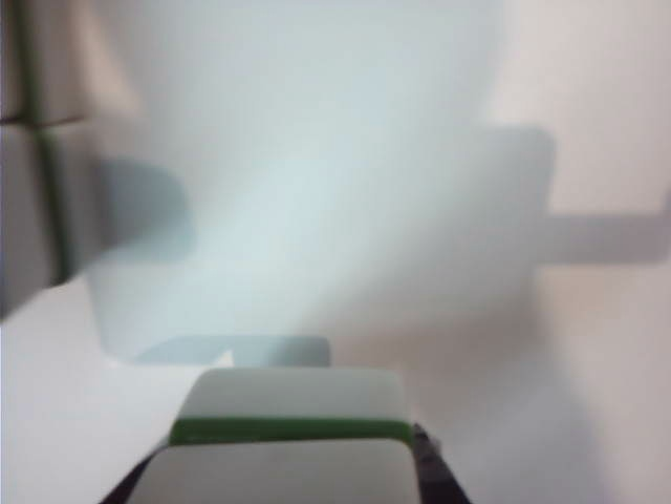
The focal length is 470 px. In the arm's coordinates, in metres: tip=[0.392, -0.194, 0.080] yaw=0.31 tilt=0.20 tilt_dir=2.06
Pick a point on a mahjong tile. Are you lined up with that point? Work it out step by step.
Mahjong tile: pixel (288, 457)
Spot straight below the gripper: (317, 343)
Error right in the picture ≈ 0.001 m
Error up in the picture ≈ 0.011 m (as if seen from straight overhead; perspective puts the point's pixel below the landing spot)
Picture right, in the arm's axes = (cos(yaw), sin(yaw)) = (cos(0.31), sin(0.31)) = (0.952, 0.305)
Picture up, in the arm's axes = (-sin(yaw), cos(yaw)) = (-0.305, 0.952)
Move = error right · picture right + error up · picture up = 0.001 · (0.952, 0.305) + 0.011 · (-0.305, 0.952) = (-0.002, 0.011) m
Goal = tip + move = (0.392, -0.194) + (-0.002, 0.011) = (0.390, -0.183) m
Distance to move = √((-0.002)² + 0.011²) = 0.011 m
Lined up (within 0.02 m)? 0.011 < 0.02, so yes
